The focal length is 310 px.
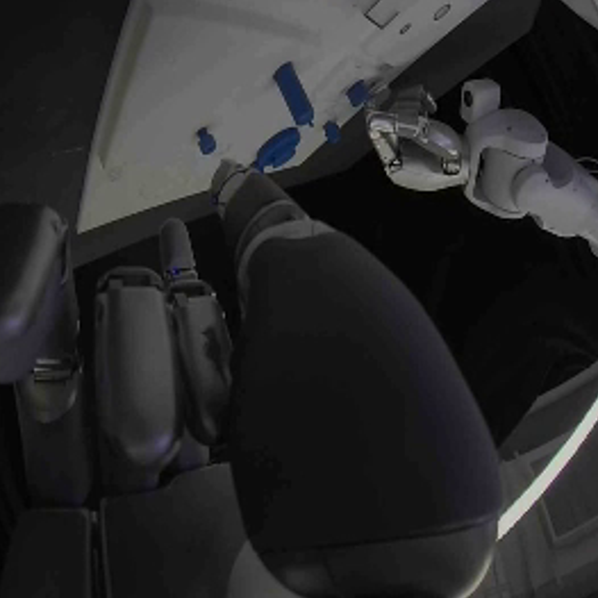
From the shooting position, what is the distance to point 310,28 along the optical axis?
0.188 meters

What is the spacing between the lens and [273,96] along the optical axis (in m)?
0.231

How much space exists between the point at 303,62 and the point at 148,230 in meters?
0.267

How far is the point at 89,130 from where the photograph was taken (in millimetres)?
151

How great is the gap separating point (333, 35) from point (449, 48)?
300 mm

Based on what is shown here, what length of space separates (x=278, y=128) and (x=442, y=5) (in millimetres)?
205

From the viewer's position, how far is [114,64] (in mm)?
118

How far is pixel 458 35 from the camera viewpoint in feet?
1.134

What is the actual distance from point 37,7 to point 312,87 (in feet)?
0.825

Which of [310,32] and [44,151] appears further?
[310,32]

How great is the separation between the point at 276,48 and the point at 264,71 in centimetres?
1.9

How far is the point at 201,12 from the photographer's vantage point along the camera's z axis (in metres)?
0.117

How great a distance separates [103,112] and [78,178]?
0.068m

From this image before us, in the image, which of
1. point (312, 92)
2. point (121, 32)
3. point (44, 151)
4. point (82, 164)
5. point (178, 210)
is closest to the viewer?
point (121, 32)

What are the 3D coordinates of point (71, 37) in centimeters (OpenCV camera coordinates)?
(-10.0, -9.5, 9.1)

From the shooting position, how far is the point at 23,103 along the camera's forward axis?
0.321 ft

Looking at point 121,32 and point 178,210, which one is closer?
point 121,32

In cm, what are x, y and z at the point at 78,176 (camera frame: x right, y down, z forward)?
(-16.0, -7.2, 17.8)

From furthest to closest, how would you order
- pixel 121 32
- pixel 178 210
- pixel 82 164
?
pixel 178 210, pixel 82 164, pixel 121 32

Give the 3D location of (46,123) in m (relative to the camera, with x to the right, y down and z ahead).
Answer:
(-0.138, -0.078, 0.120)

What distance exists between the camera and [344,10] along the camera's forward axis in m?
0.188

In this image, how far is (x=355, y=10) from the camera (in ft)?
0.635

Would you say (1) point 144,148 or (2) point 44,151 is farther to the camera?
(1) point 144,148
